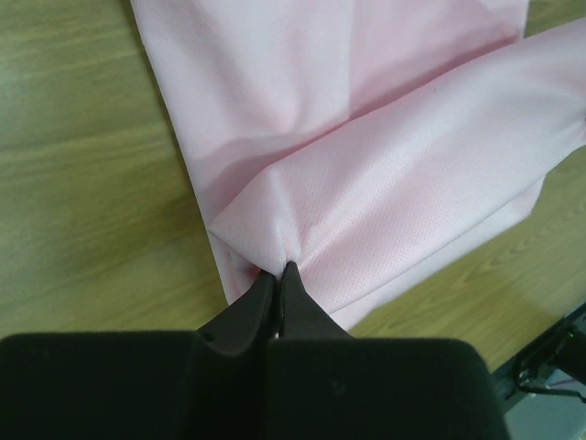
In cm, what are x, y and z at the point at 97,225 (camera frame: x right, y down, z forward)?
(-8.4, 0.0, 15.1)

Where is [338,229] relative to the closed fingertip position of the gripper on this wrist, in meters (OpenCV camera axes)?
(0.025, -0.014, 0.016)

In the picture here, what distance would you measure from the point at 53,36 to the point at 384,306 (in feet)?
0.84

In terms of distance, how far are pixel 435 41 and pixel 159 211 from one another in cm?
17.9

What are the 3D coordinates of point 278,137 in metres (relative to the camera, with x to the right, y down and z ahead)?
(-0.008, -0.043, 0.175)

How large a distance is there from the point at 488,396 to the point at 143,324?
18.0cm

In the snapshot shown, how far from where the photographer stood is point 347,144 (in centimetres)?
17.4

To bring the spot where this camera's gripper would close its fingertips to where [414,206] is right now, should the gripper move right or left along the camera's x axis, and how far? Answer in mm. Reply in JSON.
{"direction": "right", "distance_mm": 66}

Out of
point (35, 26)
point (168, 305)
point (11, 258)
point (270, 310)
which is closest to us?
point (270, 310)

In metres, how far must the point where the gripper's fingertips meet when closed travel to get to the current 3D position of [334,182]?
0.04

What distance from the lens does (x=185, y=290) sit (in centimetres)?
18.5

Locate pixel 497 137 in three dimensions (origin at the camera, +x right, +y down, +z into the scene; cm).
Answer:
(11.6, -5.0, 20.3)

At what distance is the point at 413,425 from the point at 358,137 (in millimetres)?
161

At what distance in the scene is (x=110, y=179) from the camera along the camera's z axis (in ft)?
0.48

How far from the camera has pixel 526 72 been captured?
204mm

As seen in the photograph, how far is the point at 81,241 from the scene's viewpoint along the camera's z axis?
150 mm

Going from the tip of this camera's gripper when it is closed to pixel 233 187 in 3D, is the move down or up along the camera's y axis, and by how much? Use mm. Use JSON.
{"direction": "up", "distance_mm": 34}

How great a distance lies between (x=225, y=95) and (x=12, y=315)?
129 millimetres

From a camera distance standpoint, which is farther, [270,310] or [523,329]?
[523,329]

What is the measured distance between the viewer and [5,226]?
0.14 m

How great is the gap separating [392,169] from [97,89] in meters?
0.13

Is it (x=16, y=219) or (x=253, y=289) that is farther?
(x=16, y=219)

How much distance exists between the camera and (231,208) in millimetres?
151

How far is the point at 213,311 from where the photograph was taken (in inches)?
7.83

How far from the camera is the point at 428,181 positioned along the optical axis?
0.606ft

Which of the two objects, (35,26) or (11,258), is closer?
(35,26)

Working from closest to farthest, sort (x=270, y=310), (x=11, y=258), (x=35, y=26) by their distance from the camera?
(x=270, y=310)
(x=35, y=26)
(x=11, y=258)
